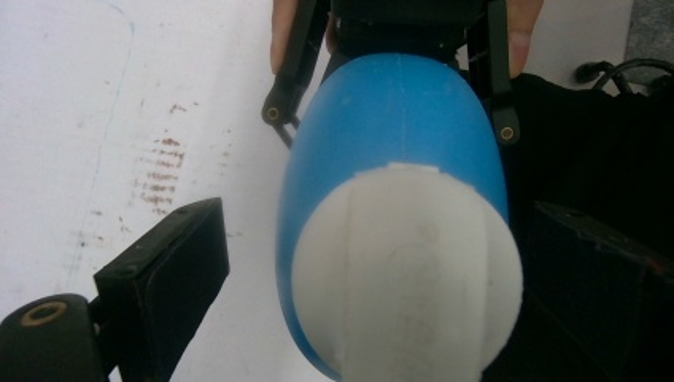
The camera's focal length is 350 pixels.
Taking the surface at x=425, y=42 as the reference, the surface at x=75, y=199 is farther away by 0.21 m.
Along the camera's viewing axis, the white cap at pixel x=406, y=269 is 0.04 m out.
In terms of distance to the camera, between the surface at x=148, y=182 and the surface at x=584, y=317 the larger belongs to the surface at x=148, y=182.
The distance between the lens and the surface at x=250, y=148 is 0.33 m.
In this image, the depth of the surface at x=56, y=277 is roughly 0.32 m.
